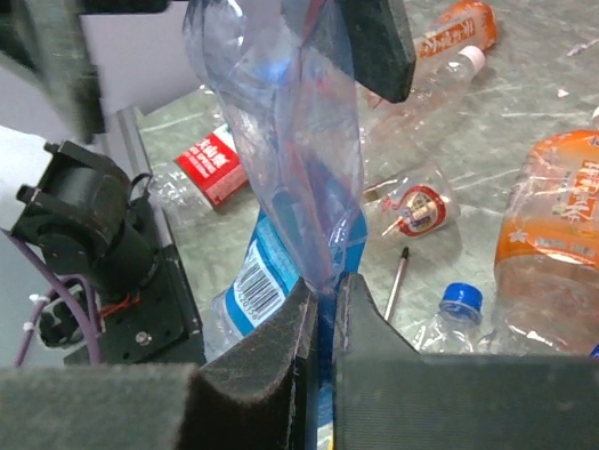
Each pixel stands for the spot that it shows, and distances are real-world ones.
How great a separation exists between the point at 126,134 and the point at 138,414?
693 millimetres

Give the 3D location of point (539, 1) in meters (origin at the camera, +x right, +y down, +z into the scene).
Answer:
(0.307, -0.287, 0.600)

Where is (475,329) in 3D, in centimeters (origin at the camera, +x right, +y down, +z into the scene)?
(13.8, 8.2, 37.6)

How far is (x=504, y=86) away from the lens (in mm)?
527

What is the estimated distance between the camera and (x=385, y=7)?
11.4 cm

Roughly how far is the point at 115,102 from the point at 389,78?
2.169ft

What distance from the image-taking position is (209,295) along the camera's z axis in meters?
0.48

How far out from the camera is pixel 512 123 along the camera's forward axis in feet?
1.61

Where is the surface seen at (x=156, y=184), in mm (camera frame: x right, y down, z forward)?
(-143, -41, 522)

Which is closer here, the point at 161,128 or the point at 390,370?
the point at 390,370

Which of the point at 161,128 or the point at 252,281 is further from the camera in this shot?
the point at 161,128

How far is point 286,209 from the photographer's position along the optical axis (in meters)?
0.12

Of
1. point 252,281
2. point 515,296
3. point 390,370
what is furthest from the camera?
point 515,296

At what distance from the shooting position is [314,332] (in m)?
0.10

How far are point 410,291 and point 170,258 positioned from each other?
0.25m

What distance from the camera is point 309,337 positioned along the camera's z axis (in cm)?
9.7

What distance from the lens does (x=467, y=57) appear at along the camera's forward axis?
0.52 metres

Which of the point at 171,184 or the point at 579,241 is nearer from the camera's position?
the point at 579,241

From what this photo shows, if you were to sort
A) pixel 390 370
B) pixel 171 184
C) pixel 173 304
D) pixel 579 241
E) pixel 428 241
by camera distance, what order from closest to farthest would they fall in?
pixel 390 370, pixel 579 241, pixel 428 241, pixel 173 304, pixel 171 184

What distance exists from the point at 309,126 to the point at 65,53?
2.05 inches

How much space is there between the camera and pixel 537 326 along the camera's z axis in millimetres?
347

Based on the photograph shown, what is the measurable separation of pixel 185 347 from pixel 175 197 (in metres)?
0.15

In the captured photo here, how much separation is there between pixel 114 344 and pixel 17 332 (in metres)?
0.13
